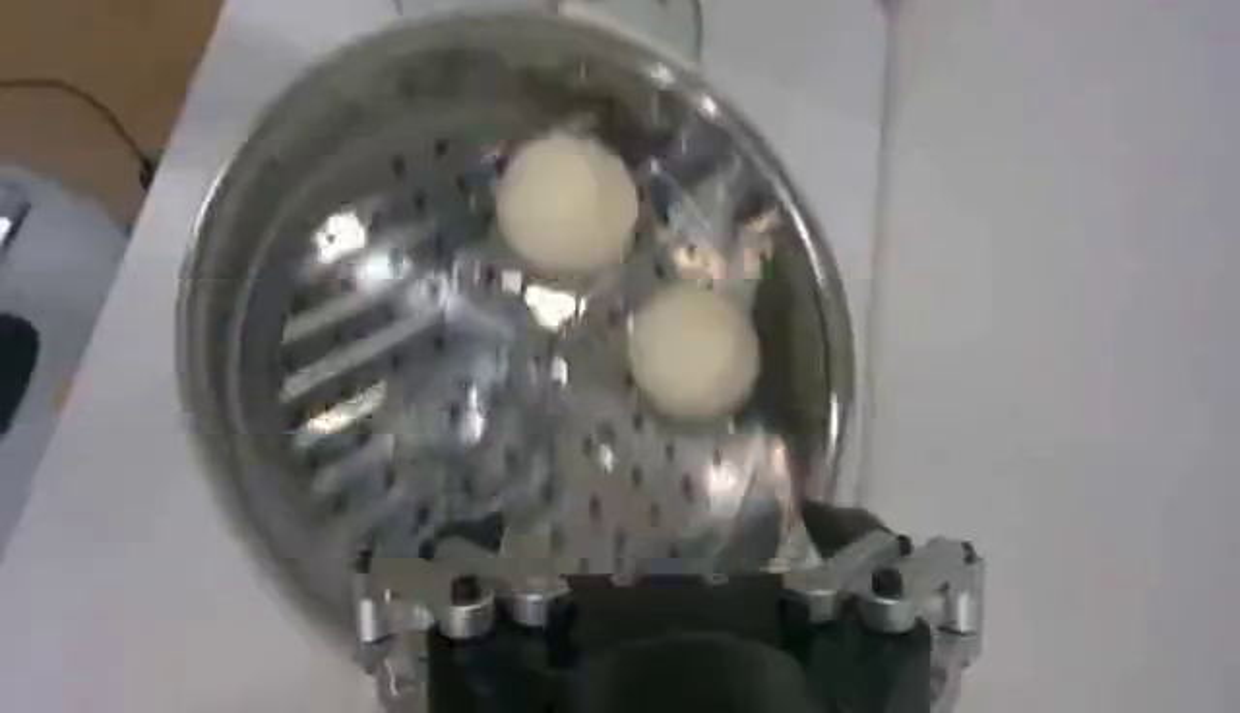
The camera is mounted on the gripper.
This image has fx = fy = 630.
[request] How wide is the baozi from the gripper's point of view? Round it. Reply in plain English.
[reply] 3 inches
[request] From where this photo was taken, how far away is the baozi? Round it. Reply in plain English.
[reply] Estimated at 13 inches.
